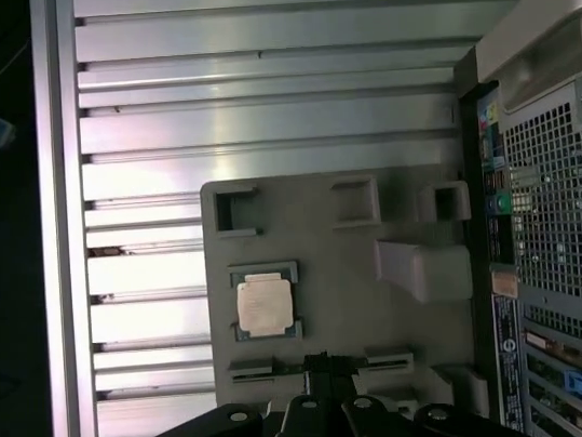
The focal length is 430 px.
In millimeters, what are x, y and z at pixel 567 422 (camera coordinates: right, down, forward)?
(189, 139, 286)

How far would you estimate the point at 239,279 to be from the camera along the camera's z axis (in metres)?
0.344

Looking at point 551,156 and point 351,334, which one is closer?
point 551,156

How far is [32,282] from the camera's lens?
1.159m

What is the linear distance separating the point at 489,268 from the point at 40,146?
0.386 metres

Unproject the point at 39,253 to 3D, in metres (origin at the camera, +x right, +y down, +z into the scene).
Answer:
(-0.675, 0.094, 1.160)

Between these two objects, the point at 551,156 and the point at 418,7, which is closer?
the point at 551,156

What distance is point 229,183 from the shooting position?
0.353 meters

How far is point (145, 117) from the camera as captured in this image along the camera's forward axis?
363mm

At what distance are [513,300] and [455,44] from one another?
8.62 inches

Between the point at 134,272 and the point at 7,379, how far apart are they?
1.082 meters

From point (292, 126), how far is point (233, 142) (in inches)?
2.02

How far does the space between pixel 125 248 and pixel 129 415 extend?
140mm

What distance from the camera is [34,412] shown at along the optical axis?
1158 mm

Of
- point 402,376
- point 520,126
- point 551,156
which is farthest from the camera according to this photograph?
point 402,376

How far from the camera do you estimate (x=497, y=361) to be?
1.121ft

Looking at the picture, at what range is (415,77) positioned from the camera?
1.191ft

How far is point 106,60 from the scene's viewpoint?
14.33 inches

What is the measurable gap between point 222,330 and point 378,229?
0.499 feet

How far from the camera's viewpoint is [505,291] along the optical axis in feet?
1.046

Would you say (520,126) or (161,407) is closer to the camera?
(520,126)

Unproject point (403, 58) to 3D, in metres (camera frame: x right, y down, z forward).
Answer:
(0.097, -0.138, 0.363)

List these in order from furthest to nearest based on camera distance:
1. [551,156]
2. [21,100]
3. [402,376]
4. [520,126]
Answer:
[21,100] → [402,376] → [520,126] → [551,156]
